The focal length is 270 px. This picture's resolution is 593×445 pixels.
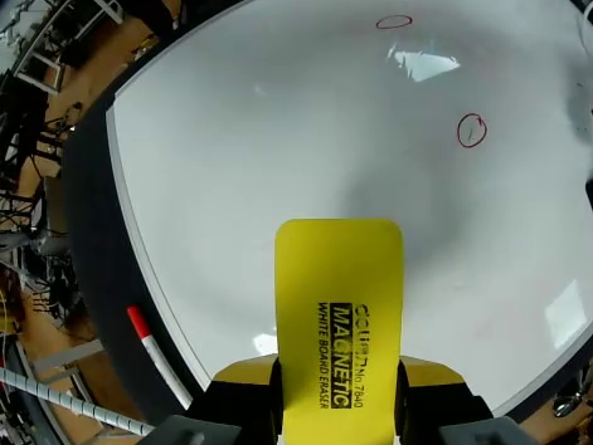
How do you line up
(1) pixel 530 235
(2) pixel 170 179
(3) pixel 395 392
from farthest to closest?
(2) pixel 170 179
(1) pixel 530 235
(3) pixel 395 392

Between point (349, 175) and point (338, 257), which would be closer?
point (338, 257)

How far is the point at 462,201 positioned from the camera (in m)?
0.190

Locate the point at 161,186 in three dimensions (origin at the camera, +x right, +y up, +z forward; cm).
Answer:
(-14.2, 3.9, 25.1)

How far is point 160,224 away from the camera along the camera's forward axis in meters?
0.247

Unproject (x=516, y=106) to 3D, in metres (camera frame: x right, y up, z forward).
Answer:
(0.217, 0.129, 0.183)

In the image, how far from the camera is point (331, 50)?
0.229 m

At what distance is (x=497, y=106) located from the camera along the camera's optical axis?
0.618 ft

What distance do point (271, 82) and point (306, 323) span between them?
9.12 inches

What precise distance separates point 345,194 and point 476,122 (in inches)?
5.70

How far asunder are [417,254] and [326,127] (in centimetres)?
13.2

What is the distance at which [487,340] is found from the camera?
172mm

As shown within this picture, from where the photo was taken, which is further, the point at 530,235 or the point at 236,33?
the point at 236,33

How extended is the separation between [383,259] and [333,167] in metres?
0.139

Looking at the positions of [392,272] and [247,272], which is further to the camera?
[247,272]

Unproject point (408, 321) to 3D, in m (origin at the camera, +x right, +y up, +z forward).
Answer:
(0.089, -0.080, 0.190)

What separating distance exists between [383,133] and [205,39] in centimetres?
25.9

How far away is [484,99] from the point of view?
0.631 feet

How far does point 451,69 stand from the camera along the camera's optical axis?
0.662ft

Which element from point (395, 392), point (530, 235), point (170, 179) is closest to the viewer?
point (395, 392)

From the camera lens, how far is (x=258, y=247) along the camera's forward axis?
22.2 cm

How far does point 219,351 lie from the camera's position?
222 millimetres

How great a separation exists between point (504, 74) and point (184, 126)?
0.348 m
